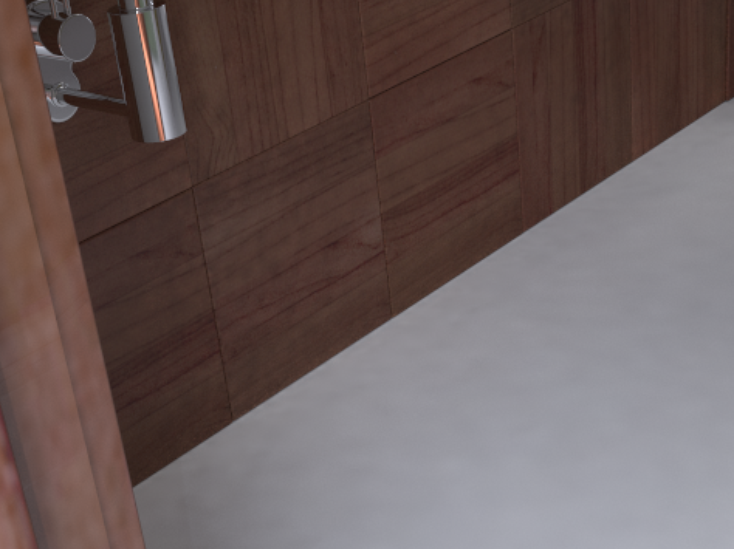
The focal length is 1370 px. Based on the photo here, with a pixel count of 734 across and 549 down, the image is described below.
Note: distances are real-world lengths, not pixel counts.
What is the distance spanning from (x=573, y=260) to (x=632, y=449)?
0.50m

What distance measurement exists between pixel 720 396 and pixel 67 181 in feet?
2.62

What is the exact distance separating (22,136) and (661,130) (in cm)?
194

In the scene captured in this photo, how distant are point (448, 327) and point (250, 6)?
0.54 m

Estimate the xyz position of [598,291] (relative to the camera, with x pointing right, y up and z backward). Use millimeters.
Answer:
(317, -25, -1922)

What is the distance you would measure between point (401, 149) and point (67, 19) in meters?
0.64

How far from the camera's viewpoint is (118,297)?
151 cm

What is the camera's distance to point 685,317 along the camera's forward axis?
183 centimetres

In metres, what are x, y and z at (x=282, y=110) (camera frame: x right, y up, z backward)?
(-0.10, 0.20, -1.65)

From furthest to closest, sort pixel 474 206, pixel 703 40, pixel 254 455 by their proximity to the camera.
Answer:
pixel 703 40
pixel 474 206
pixel 254 455

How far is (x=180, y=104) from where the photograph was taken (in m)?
1.28

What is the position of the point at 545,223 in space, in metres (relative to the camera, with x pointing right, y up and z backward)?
(0.27, 0.08, -2.15)

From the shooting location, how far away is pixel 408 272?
75.4 inches

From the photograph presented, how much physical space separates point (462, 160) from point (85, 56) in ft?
2.44

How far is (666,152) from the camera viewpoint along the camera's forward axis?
2355mm

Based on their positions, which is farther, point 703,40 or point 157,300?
point 703,40

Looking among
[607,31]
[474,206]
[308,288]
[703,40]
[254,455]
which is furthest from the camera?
[703,40]

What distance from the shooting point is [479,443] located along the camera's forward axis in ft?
5.27

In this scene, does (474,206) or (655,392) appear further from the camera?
(474,206)

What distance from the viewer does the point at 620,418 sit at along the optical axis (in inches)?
63.9

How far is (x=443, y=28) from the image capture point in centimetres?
186

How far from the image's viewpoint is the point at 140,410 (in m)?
1.57

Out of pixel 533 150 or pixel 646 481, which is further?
pixel 533 150
